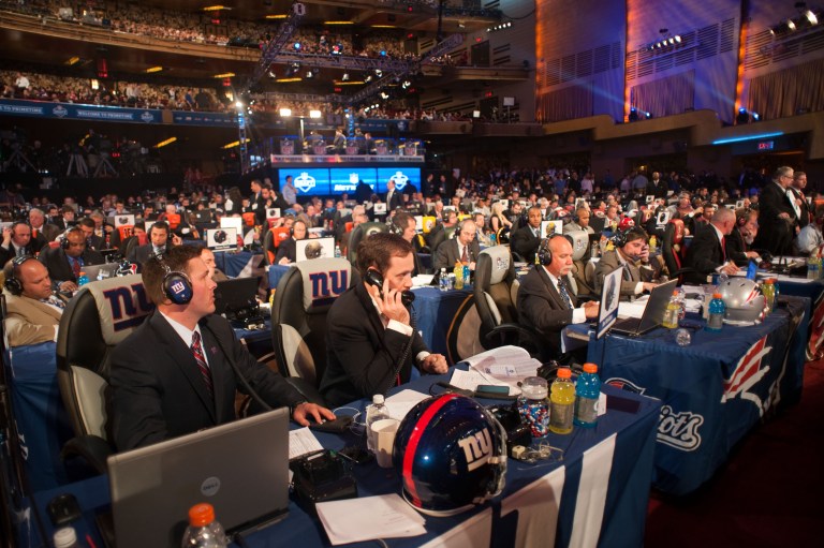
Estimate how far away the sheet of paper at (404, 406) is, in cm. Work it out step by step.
Opposite edges: (390, 417), (422, 392)
Physical size ~ 17.1 cm
Size in pixels = sqrt((422 - 390)**2 + (417 - 392)**2) = 41 px
Focal length ~ 500 px
Distance = focal length * physical size / size in pixels = 500 * 17.1 / 41 = 208.5 cm
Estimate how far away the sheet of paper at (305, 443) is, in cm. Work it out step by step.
Opposite edges: (288, 457), (322, 446)
Physical size ~ 13.3 cm
Size in pixels = sqrt((322 - 288)**2 + (457 - 446)**2) = 36 px
Distance = focal length * physical size / size in pixels = 500 * 13.3 / 36 = 184.7 cm
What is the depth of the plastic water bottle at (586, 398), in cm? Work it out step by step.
Opposite edges: (588, 362), (587, 426)
Physical size ~ 25.3 cm
Size in pixels = sqrt((588 - 587)**2 + (426 - 362)**2) = 64 px
Distance = focal length * physical size / size in pixels = 500 * 25.3 / 64 = 197.7 cm
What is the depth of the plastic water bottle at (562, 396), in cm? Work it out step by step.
Opposite edges: (562, 366), (562, 434)
Physical size ~ 26.3 cm
Size in pixels = 434 - 366 = 68 px
Distance = focal length * physical size / size in pixels = 500 * 26.3 / 68 = 193.4 cm
